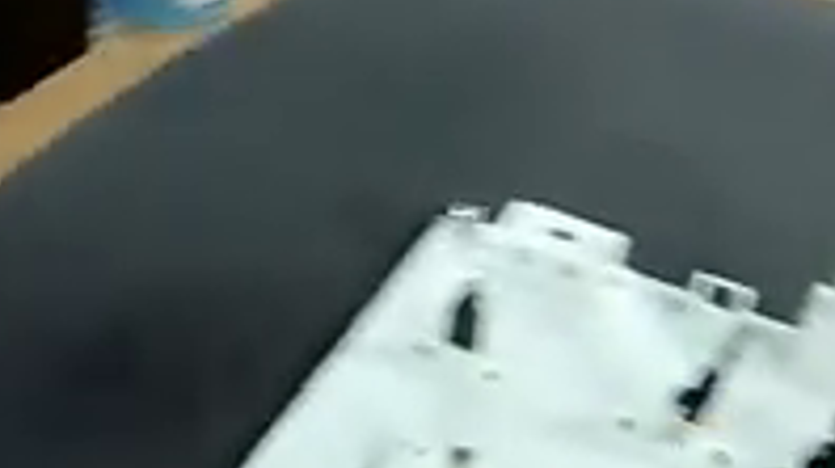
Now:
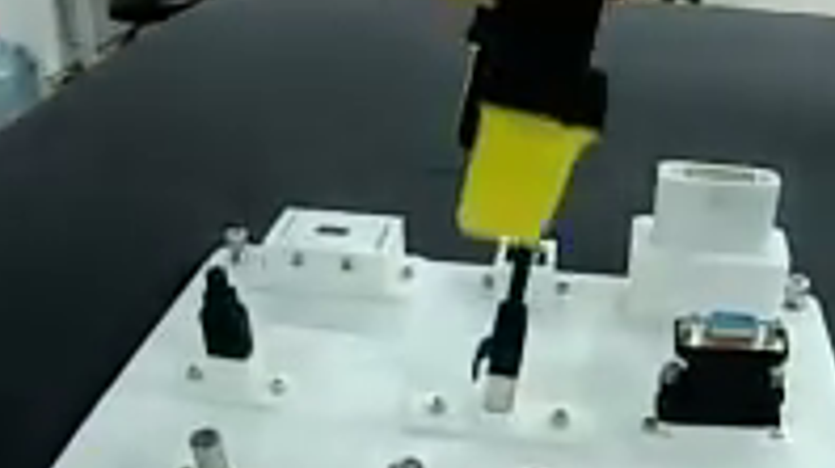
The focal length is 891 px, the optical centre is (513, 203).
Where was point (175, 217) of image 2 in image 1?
[400, 175]
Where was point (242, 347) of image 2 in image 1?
[473, 341]
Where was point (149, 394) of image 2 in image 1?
[375, 364]
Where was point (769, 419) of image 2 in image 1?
out of view
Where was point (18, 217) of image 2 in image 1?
[255, 130]
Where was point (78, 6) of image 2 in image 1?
out of view
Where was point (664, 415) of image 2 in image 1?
out of view
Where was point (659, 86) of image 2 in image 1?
out of view
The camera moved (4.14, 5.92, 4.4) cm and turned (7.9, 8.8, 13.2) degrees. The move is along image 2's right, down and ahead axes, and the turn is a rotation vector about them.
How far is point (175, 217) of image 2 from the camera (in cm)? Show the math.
Same point in image 1: (400, 175)
Lens distortion: too large to triangulate
Estimated depth ≈ 41.5 cm
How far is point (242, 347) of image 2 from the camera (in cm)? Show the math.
Same point in image 1: (473, 341)
Lens distortion: too large to triangulate
Estimated depth ≈ 28.0 cm
